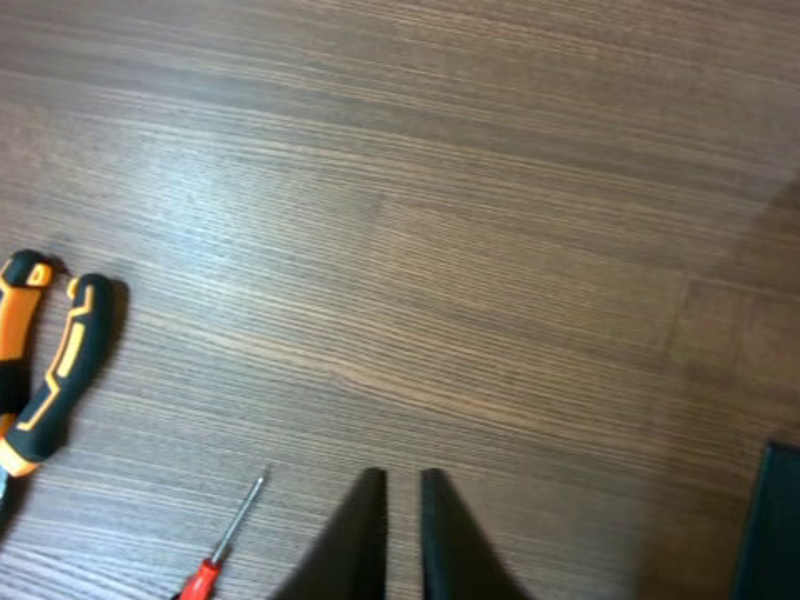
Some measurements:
[request] To list the pliers at (14, 425) ahead of the screwdriver at (214, 565) when naming things across the image from one edge to the other, which edge, left or right, do you begin at?
[reply] Left.
[request] Would cropping away the left half of this picture keep the pliers at (14, 425) in view?
[reply] No.
[request] Counting pixel rows from the top of the image, which of the pliers at (14, 425) or the screwdriver at (214, 565) has the lower row index?
[reply] The pliers.
[request] Using top-left origin pixel coordinates, which of the pliers at (14, 425) or the screwdriver at (214, 565) has the minimum vertical coordinate?
[reply] The pliers.
